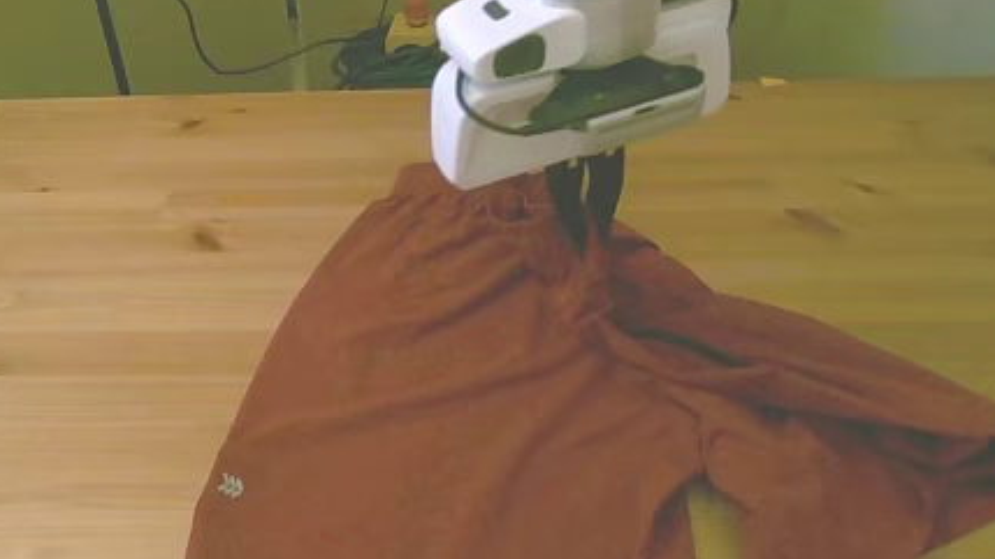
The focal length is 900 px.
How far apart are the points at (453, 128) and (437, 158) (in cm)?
4.0
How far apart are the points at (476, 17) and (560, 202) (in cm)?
15.4
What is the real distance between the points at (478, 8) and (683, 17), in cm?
12.9
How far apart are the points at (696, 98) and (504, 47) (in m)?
0.16
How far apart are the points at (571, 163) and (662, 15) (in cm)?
10.8
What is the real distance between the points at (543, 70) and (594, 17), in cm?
4.1
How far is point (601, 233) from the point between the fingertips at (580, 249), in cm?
2.5
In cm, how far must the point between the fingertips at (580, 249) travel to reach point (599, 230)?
2.7
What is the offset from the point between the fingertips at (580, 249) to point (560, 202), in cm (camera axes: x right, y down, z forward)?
-2.2, -3.5, -3.7
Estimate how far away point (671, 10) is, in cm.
55.7
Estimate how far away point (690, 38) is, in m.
0.55
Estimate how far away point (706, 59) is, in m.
0.57
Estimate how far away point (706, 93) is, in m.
0.58
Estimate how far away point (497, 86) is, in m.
0.52
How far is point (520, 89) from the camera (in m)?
0.52
